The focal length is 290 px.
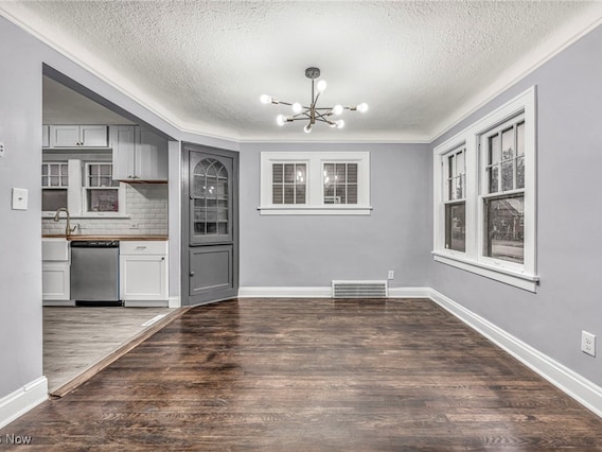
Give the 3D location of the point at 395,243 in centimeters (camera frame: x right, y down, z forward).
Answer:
(146, 27, 442)

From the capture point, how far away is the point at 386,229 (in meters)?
4.42

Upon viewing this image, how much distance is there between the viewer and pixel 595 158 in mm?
1741

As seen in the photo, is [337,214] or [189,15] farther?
[337,214]

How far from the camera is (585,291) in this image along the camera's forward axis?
5.97ft

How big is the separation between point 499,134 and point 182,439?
351 cm

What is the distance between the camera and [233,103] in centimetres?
337

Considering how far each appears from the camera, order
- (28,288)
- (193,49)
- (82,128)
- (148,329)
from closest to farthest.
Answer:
(28,288) → (193,49) → (148,329) → (82,128)

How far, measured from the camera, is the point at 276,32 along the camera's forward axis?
208cm

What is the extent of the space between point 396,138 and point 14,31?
4.08 metres

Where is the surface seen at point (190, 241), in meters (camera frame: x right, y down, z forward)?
(-1.51, 0.21, 4.08)

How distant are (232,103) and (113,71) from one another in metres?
1.13

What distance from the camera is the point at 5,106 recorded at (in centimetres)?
177

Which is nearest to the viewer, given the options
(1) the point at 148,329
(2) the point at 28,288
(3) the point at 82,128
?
(2) the point at 28,288

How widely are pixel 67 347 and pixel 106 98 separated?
2282 millimetres

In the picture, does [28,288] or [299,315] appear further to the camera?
[299,315]

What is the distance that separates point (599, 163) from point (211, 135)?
409cm

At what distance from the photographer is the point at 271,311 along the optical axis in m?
3.81

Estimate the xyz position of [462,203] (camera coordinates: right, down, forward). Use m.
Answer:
(2.05, -0.29, 3.63)

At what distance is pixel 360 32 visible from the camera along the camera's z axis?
2054mm

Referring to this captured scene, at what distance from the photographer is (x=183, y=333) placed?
10.1 feet

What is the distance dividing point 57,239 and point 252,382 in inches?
139

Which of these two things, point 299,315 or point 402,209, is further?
point 402,209
